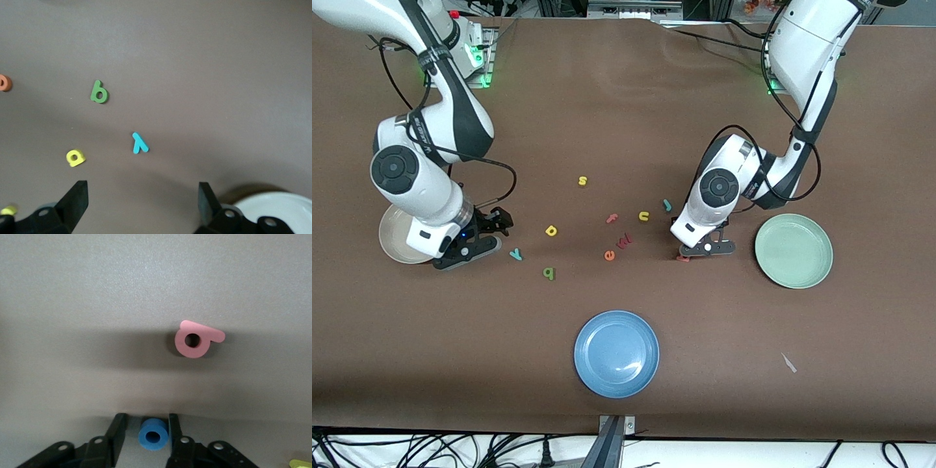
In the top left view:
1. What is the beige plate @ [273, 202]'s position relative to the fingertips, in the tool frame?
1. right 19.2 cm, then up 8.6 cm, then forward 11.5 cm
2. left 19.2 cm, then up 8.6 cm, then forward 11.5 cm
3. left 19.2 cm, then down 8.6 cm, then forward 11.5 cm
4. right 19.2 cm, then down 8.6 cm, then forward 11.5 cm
4
